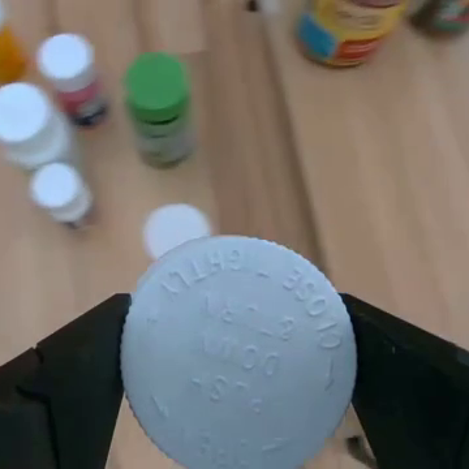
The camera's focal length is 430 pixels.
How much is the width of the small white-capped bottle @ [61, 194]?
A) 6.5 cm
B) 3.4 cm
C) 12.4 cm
B
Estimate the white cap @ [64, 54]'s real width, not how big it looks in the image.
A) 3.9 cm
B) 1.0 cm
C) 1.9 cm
A
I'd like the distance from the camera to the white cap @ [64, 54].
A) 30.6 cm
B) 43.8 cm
A
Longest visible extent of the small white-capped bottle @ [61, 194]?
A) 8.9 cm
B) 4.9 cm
B
